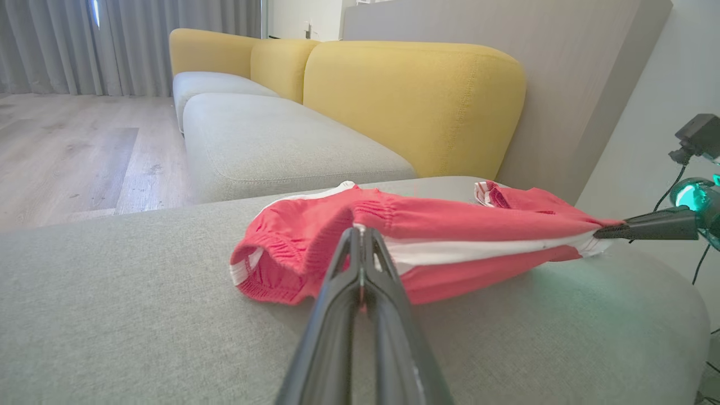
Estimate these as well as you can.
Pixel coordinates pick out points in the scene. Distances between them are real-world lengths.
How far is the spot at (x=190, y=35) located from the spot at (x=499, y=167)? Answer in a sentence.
The 3D distance between the spot at (x=190, y=35) and the spot at (x=499, y=167) comes to 255.6 centimetres.

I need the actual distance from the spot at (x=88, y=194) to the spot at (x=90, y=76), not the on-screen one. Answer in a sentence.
The distance of the spot at (x=88, y=194) from the spot at (x=90, y=76) is about 241.9 centimetres.

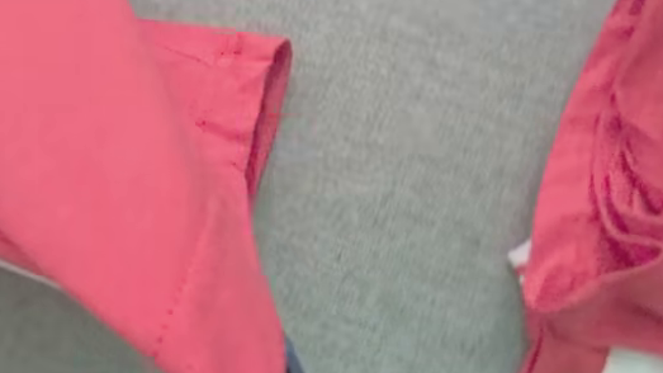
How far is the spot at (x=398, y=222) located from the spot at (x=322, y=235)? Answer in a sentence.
The 3D distance between the spot at (x=398, y=222) and the spot at (x=322, y=235) comes to 2.2 centimetres.

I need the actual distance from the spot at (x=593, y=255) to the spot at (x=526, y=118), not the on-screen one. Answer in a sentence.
The distance of the spot at (x=593, y=255) from the spot at (x=526, y=118) is about 5.8 centimetres.

